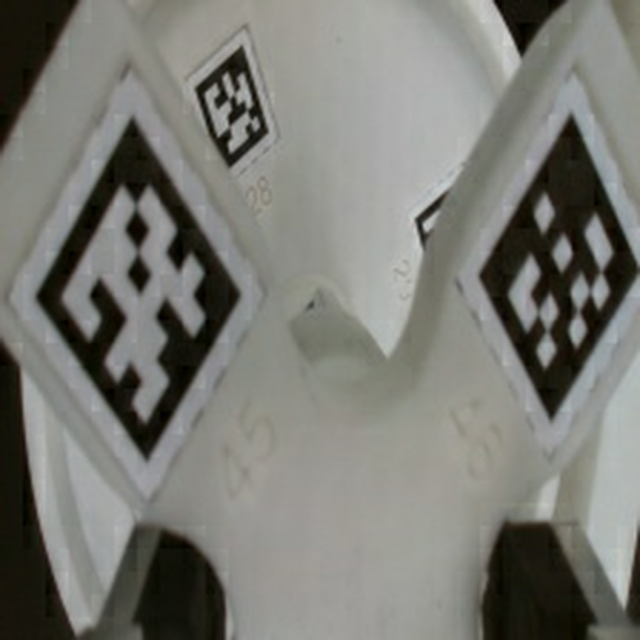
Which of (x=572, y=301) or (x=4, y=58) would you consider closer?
(x=572, y=301)

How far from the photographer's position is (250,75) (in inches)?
5.46

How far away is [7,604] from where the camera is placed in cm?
18.2

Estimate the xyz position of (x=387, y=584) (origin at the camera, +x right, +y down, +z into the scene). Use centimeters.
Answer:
(0.8, 1.9, 5.6)

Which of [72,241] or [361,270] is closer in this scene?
[72,241]

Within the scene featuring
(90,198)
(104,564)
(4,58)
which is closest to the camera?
(90,198)

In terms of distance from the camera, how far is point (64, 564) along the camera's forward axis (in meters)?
0.133

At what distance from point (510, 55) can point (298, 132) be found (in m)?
0.082

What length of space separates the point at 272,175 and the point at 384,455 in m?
0.097

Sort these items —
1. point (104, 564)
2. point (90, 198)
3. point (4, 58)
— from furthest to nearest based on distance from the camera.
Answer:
point (4, 58) > point (104, 564) > point (90, 198)

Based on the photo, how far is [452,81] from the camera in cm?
14.3

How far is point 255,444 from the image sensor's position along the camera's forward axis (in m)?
0.053

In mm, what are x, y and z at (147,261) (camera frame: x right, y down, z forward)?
(-19, -3, 49)

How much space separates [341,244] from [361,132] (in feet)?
0.069

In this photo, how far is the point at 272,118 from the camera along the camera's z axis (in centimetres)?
14.1

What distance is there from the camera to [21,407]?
0.579 ft

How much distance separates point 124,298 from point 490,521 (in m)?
0.046

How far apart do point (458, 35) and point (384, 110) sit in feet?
0.084

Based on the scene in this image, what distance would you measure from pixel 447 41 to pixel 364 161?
0.033 meters

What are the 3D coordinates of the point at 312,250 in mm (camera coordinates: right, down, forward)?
(-4, -12, 145)

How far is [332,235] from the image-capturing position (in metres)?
0.146

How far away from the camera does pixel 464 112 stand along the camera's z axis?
14.4 cm

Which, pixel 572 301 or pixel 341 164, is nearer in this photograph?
pixel 572 301
